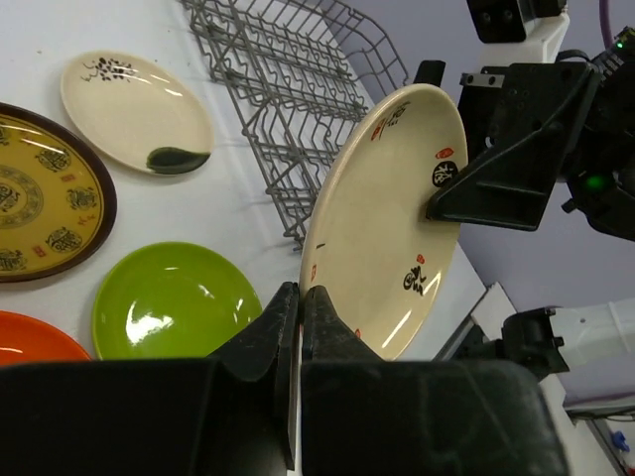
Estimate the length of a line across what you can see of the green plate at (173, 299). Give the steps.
Actual span ≈ 14.3 cm
Edge pixels: (95, 301), (257, 297)
Span in pixels = √((257 - 95)² + (301 - 297)²) = 162 px
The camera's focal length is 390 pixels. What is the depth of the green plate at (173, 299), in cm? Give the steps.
Depth = focal length × actual span / span in pixels = 390 × 14.3 / 162 = 34.4 cm
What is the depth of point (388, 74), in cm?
82.1
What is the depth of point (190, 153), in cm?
41.8
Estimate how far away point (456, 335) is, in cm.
63.8
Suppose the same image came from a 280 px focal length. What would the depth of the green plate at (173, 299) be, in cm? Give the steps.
Depth = focal length × actual span / span in pixels = 280 × 14.3 / 162 = 24.7 cm
